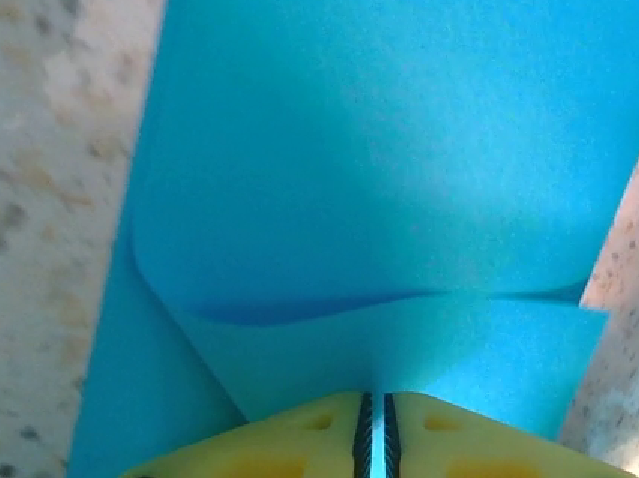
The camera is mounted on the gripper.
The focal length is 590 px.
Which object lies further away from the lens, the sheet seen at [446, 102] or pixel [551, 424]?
Pixel [551, 424].
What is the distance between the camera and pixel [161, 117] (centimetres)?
6.2 centimetres.
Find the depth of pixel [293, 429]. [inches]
3.0 inches.
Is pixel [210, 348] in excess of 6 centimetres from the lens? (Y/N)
Y.
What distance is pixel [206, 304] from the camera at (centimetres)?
7.5 centimetres.
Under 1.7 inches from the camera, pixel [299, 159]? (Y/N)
N.
